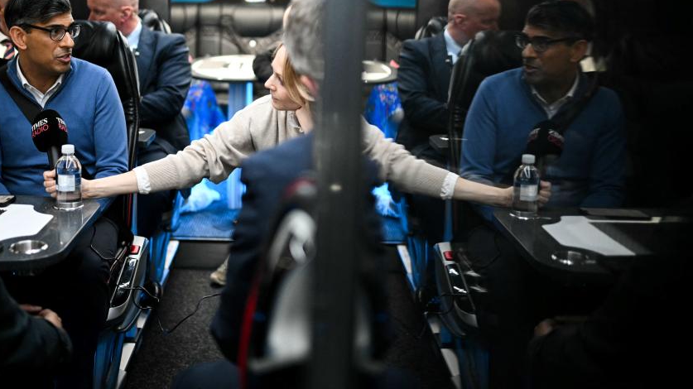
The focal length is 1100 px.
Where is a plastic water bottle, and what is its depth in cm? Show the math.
Pixel: (68, 180)
Opposite edges: (67, 144), (68, 209)
Apparent size = sqrt((68 - 67)**2 + (209 - 144)**2) = 65 px
Actual size ~ 18.5 cm
Distance = focal length * actual size / apparent size = 1100 * 18.5 / 65 = 313.1 cm
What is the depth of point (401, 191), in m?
2.855
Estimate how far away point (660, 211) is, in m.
2.585
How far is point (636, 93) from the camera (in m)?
2.608
